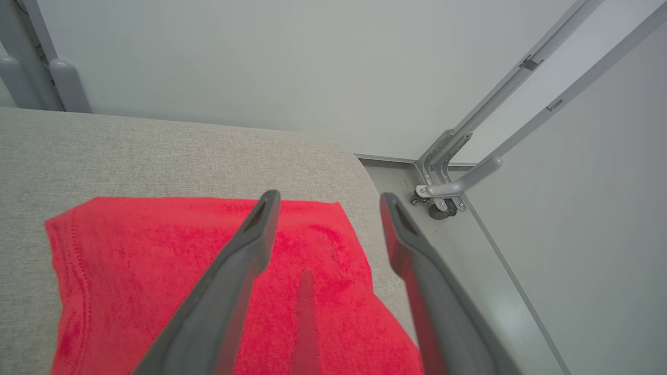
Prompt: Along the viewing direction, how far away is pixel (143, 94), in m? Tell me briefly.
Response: That's 0.517 meters.

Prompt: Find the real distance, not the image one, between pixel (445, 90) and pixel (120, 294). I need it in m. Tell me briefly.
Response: Close to 0.780 meters.

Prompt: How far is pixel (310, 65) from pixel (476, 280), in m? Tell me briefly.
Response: Looks like 0.730 meters.

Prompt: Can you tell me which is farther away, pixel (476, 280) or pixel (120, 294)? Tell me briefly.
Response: Pixel (476, 280) is the farther one.

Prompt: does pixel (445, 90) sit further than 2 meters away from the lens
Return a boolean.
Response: False

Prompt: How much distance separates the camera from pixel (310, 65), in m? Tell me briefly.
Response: It's about 0.554 meters away.

